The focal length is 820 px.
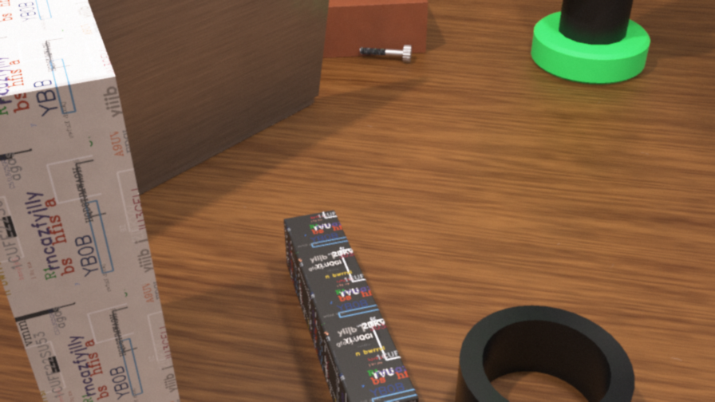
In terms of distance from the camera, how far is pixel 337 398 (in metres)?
0.511

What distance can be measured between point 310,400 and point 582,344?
6.98 inches

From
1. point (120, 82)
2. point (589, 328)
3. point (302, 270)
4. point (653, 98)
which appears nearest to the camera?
point (589, 328)

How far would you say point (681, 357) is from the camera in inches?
22.03

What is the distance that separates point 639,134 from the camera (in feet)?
2.605

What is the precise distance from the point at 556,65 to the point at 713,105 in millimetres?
163

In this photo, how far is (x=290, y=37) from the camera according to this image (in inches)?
29.72

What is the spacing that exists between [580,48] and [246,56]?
1.200 feet

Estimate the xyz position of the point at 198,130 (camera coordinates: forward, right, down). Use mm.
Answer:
(727, -141, -63)

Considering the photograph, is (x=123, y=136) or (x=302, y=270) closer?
(x=123, y=136)

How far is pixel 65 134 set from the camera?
29.9cm

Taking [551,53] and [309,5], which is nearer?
[309,5]

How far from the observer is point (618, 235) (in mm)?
667

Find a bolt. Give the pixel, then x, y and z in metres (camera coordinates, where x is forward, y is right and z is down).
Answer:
[389,52], at (0.915, 0.036, -0.166)

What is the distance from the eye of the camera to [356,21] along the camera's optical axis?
0.907 m

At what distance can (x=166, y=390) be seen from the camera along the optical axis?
39.0 centimetres

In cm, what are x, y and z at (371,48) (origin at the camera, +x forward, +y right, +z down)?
(92.1, 1.6, -17.2)

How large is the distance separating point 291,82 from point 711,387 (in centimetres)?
45.8
